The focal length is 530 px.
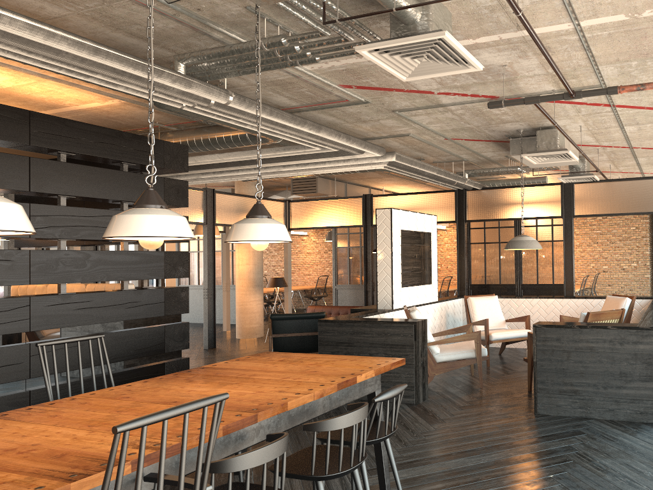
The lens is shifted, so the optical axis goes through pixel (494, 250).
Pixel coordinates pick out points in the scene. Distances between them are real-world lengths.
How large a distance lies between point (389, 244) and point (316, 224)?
463 cm

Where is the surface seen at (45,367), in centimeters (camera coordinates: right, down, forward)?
(-244, 64, 288)

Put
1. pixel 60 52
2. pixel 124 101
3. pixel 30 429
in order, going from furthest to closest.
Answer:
pixel 124 101 > pixel 60 52 > pixel 30 429

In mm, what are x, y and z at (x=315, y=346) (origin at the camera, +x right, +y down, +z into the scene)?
(-2369, 1271, 7043)

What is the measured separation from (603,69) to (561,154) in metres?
1.86

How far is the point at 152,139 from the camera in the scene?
8.08 ft

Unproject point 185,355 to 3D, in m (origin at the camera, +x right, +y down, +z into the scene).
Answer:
(-4.90, 1.67, 8.42)

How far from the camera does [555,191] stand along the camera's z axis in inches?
360

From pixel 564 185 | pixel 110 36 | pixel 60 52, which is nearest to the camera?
pixel 60 52

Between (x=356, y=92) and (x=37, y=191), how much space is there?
2800 mm

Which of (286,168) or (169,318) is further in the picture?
(286,168)

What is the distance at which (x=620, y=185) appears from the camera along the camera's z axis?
877 centimetres

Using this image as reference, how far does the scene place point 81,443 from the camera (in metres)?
1.93

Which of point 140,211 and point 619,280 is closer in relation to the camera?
point 140,211

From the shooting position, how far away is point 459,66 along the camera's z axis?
138 inches

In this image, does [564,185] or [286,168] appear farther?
[564,185]

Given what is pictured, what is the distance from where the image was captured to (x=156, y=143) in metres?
5.48

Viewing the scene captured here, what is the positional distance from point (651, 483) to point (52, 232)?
5192 mm

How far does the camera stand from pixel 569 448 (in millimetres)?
3982

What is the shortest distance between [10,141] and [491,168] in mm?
5924

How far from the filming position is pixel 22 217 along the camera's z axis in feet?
6.06

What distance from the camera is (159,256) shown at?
18.0ft

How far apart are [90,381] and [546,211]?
6.58 metres
